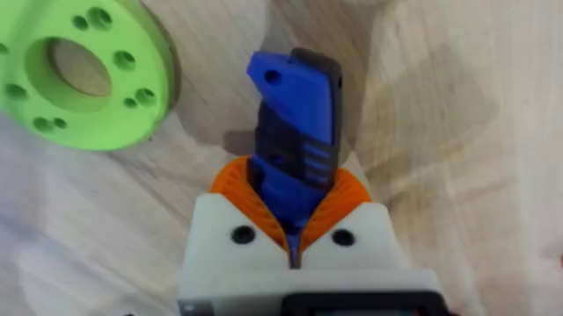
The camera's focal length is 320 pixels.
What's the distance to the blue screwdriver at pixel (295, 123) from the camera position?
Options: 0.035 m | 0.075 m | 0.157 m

0.157 m

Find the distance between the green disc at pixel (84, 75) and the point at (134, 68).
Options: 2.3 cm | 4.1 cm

4.1 cm

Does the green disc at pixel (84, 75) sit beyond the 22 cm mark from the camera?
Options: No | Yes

No

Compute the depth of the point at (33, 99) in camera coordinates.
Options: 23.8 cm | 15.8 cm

15.8 cm

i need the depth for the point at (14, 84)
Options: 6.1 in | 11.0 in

6.1 in

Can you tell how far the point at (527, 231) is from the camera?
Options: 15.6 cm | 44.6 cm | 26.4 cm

26.4 cm

